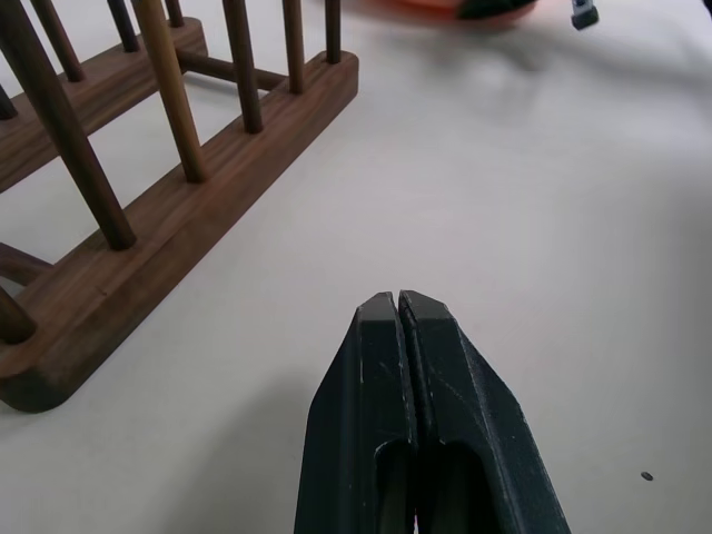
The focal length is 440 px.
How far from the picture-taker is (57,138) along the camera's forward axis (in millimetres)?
114

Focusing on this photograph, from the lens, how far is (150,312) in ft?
0.480

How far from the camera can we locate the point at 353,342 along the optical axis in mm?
75

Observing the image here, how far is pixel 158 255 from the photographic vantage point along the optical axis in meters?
0.145

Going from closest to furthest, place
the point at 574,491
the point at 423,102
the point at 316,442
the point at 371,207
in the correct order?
1. the point at 316,442
2. the point at 574,491
3. the point at 371,207
4. the point at 423,102

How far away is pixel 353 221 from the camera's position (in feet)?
0.584

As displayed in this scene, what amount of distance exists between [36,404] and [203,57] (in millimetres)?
199

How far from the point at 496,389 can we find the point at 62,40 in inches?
9.60

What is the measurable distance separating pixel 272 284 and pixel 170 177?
0.193 feet

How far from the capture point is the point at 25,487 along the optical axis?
10.9 cm

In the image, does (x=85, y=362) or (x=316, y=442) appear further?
(x=85, y=362)

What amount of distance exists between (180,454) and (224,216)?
88 millimetres

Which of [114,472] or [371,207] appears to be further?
[371,207]

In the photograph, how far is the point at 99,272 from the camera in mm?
136

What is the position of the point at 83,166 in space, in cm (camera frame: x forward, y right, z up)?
(12.1, -7.6, 2.9)

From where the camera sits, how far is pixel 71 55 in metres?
0.207

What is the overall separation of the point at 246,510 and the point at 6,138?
183 millimetres

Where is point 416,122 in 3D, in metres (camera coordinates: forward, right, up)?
(0.227, 0.031, 0.076)

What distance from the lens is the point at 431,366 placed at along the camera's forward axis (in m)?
0.068

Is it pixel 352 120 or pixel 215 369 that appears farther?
pixel 352 120

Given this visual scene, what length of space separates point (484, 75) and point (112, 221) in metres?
0.222

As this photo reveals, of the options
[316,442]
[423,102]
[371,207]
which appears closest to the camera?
[316,442]

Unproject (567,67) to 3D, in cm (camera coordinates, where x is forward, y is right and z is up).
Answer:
(27.2, 13.2, 12.6)
